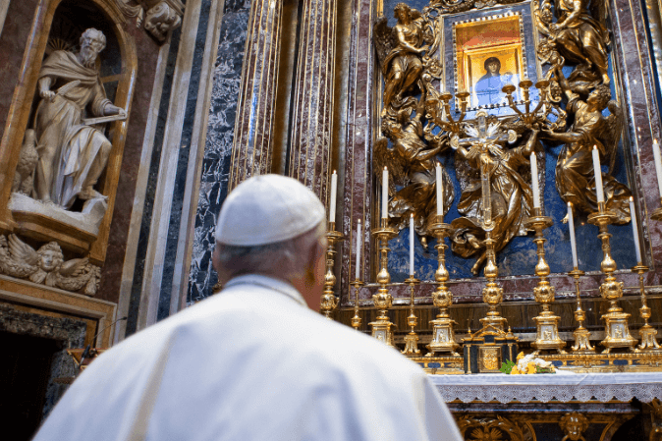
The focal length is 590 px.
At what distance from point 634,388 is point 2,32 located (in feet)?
19.9

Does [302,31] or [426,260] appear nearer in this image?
[426,260]

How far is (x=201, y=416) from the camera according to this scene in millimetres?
1084

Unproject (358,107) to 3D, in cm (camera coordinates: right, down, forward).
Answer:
(34, -134, 699)

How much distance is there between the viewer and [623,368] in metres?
3.29

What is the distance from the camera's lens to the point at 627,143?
5823 millimetres

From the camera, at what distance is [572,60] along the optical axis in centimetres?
646

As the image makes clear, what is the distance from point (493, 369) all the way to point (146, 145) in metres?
5.46

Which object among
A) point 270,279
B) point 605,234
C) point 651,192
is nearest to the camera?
point 270,279

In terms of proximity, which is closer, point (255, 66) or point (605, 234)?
point (605, 234)

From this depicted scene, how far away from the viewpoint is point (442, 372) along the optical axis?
371 centimetres

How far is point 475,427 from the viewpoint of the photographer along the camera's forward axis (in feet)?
11.3

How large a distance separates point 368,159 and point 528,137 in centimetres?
179

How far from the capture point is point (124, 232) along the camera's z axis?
23.1 feet

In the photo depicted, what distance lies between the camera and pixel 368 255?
6.37 m

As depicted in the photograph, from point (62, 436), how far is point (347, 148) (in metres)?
5.92

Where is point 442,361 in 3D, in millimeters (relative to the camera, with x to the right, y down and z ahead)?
(735, 931, 3857)

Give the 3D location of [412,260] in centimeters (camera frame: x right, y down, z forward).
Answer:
(60, 30, 434)

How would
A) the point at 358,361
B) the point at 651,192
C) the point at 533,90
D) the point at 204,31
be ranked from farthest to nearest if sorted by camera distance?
the point at 204,31 → the point at 533,90 → the point at 651,192 → the point at 358,361

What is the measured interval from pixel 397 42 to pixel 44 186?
4.20 metres

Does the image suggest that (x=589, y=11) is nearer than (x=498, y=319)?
No

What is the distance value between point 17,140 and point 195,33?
3.28 meters

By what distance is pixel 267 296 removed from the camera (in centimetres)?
128
